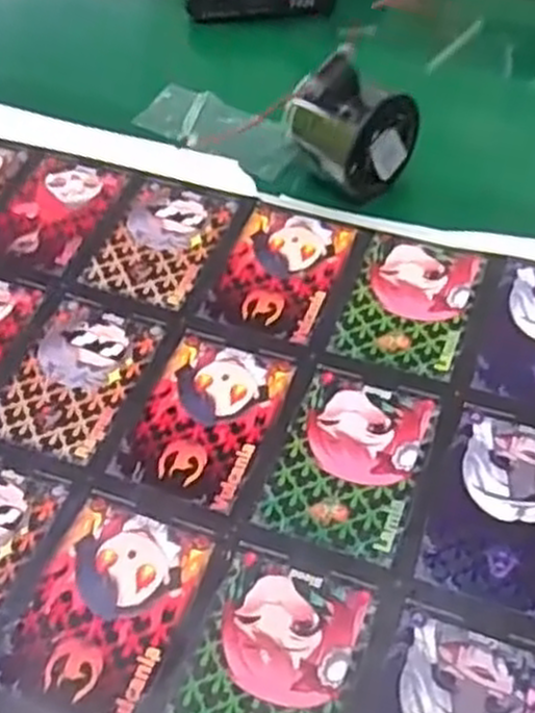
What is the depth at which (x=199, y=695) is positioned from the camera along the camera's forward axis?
11.17 inches

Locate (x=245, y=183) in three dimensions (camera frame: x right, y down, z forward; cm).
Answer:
(-1.2, -9.4, 44.3)

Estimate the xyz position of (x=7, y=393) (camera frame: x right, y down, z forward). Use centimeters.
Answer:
(-11.9, 1.7, 37.0)

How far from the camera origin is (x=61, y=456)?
1.147 feet

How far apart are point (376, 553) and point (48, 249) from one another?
230 mm

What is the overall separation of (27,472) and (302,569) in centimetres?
12.5

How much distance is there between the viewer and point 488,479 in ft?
1.075

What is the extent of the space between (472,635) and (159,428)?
0.151m

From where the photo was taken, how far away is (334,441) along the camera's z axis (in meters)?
0.344

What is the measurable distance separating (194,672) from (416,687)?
78 mm

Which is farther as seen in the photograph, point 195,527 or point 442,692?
point 195,527

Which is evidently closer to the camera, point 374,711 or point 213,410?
point 374,711

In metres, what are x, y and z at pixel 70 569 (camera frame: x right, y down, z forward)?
(-0.077, 0.083, 0.315)

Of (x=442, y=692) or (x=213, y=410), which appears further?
(x=213, y=410)

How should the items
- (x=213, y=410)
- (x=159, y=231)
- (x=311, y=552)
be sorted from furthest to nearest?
1. (x=159, y=231)
2. (x=213, y=410)
3. (x=311, y=552)

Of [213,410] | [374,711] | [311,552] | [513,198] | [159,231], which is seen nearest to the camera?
[374,711]

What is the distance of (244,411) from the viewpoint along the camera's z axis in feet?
1.172

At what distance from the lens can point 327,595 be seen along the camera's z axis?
0.988 feet

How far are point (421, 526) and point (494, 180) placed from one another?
0.680 meters

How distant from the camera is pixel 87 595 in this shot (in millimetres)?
308

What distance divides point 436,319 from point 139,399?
5.57 inches

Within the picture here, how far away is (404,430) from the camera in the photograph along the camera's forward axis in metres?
0.344

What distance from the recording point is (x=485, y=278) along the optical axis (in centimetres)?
38.9
